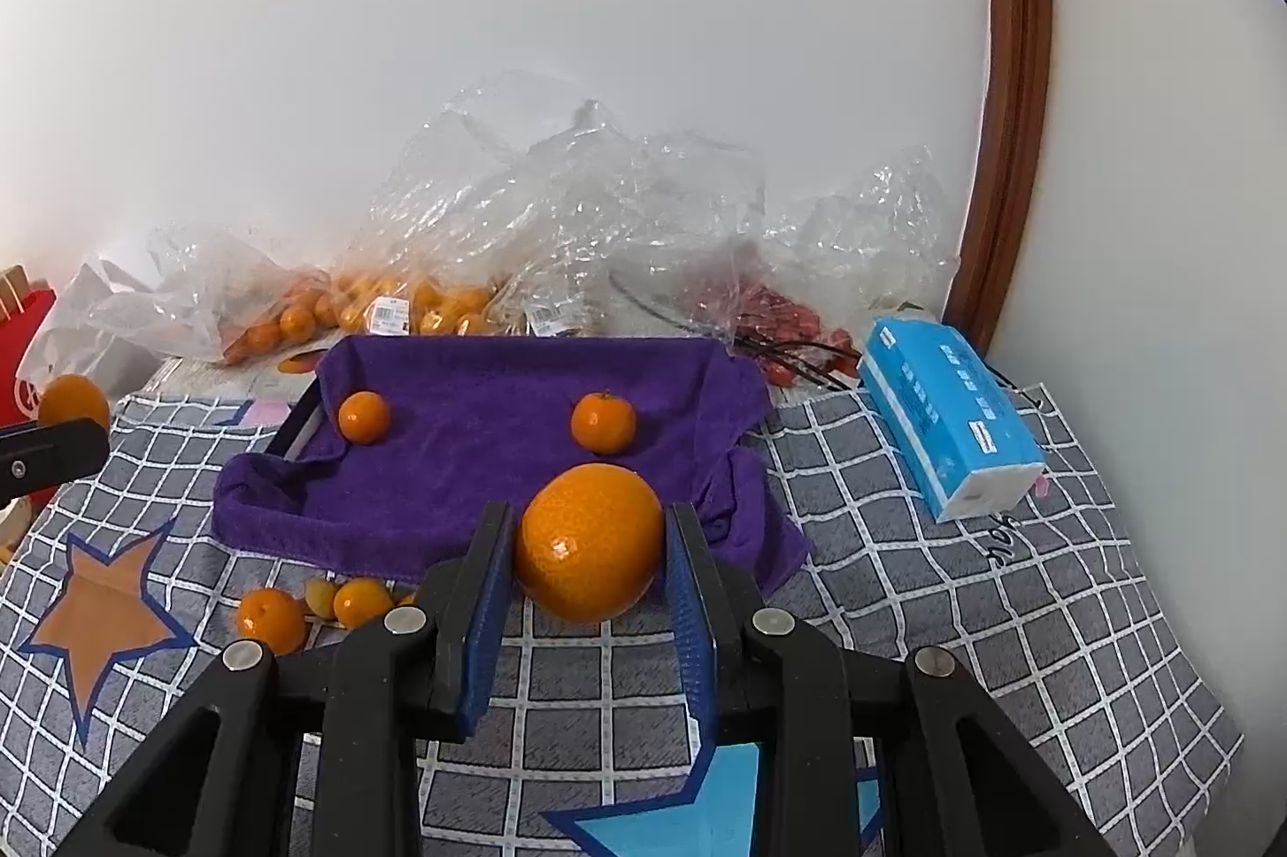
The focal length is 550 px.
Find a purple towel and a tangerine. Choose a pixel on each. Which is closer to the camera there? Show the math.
Purple towel: at (482, 410), depth ≈ 41.4 cm
Tangerine: at (590, 530), depth ≈ 10.2 cm
Comparison: 10.2 < 41.4
Answer: tangerine
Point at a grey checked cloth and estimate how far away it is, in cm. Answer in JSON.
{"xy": [586, 742], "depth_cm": 21.7}
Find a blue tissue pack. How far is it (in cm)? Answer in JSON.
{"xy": [974, 458], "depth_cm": 27.0}
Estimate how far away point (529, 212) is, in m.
0.470
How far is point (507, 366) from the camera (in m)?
0.441
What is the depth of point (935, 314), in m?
0.570
